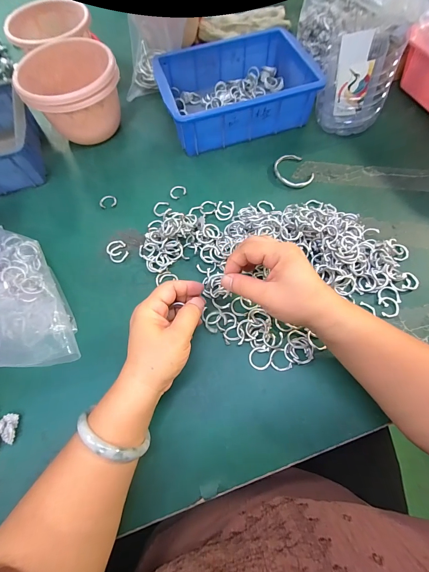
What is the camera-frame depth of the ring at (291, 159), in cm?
41.8
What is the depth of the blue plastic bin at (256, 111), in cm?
45.5
